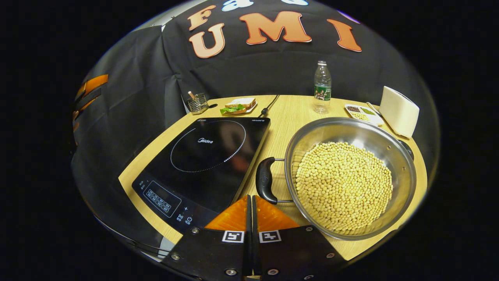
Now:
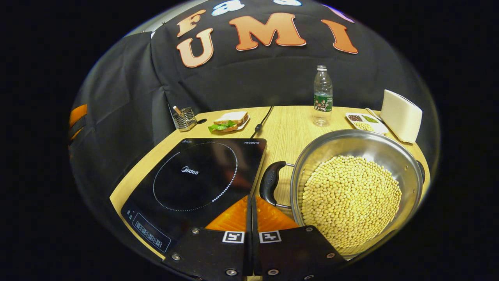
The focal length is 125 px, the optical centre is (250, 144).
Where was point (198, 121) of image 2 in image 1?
[209, 106]
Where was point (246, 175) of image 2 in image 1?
[252, 142]
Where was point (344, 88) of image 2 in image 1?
[346, 82]
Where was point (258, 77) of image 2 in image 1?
[266, 68]
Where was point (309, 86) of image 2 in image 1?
[312, 78]
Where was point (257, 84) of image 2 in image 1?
[265, 74]
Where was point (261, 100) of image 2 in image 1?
[267, 89]
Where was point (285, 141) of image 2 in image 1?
[286, 123]
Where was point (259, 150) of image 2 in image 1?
[262, 127]
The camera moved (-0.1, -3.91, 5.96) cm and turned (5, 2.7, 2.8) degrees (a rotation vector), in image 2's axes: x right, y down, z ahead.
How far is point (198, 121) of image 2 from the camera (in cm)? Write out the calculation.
In image 1: (209, 106)
Lens distortion: too large to triangulate
Depth by eye: about 60.4 cm
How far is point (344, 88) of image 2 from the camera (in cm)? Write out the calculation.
In image 1: (346, 82)
Lens distortion: too large to triangulate
Depth by eye: about 45.2 cm
